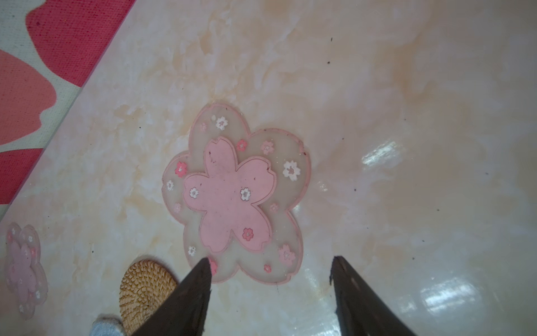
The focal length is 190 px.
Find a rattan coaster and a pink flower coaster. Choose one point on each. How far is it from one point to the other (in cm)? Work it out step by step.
Rattan coaster: pixel (148, 282), depth ≈ 20.4 cm
Pink flower coaster: pixel (232, 200), depth ≈ 16.9 cm
Offset across the image ≈ 13.5 cm
Depth offset = 20.4 − 16.9 = 3.5 cm
Straight-line distance = √(offset across the image² + depth offset²) = √(13.5² + 3.5²) = 13.9 cm
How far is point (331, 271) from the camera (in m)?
0.139
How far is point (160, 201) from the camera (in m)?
0.203
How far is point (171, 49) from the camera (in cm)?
19.2
